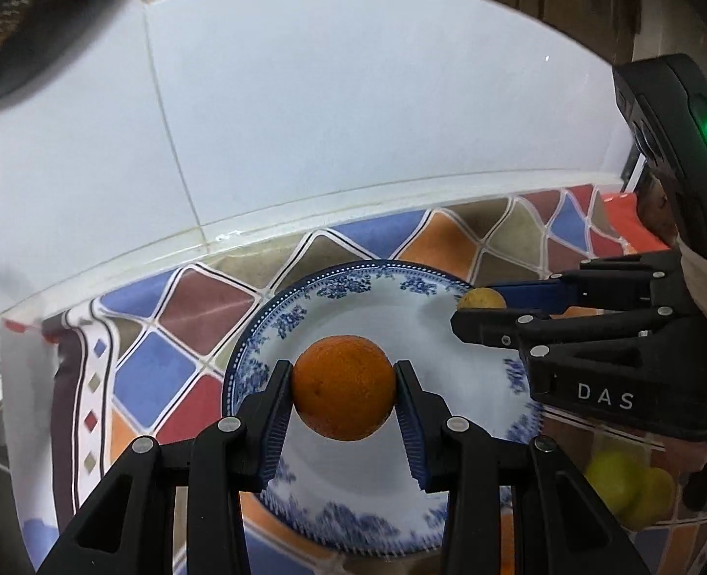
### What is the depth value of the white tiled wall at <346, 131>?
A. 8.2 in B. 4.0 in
A

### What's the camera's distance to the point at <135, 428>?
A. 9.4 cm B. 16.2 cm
B

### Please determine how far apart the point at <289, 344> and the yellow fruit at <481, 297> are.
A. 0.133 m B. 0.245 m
A

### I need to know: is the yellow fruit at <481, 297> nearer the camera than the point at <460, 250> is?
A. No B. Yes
B

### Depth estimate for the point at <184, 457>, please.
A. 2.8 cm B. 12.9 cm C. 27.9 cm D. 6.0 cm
D

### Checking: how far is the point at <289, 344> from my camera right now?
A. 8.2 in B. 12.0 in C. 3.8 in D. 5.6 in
A

